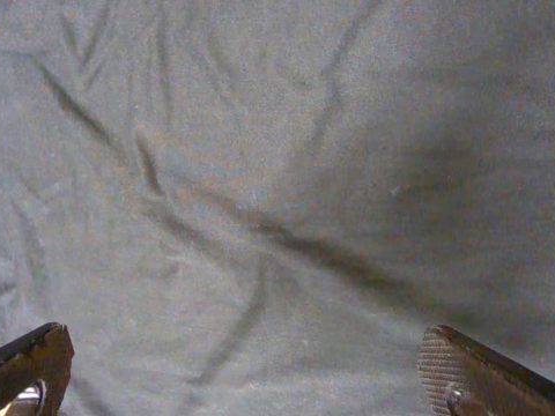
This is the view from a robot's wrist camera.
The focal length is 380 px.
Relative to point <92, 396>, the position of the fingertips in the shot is higher.
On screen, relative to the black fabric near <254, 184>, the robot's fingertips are lower.
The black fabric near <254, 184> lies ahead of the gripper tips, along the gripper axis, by 12.4 centimeters.
